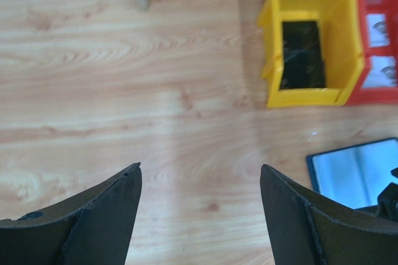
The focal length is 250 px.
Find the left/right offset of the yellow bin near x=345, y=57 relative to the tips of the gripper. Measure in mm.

right 203

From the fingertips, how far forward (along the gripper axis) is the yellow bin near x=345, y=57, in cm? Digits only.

23.0

